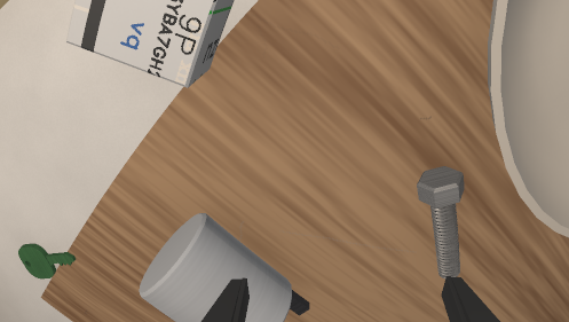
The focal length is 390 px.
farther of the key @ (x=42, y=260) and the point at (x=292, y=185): The key @ (x=42, y=260)
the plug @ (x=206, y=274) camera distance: 12.7 cm
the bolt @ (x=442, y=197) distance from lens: 12.8 cm
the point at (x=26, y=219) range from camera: 16.9 cm
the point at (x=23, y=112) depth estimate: 14.4 cm
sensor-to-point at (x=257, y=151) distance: 14.3 cm
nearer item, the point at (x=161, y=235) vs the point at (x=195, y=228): The point at (x=195, y=228)
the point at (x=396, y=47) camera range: 12.3 cm
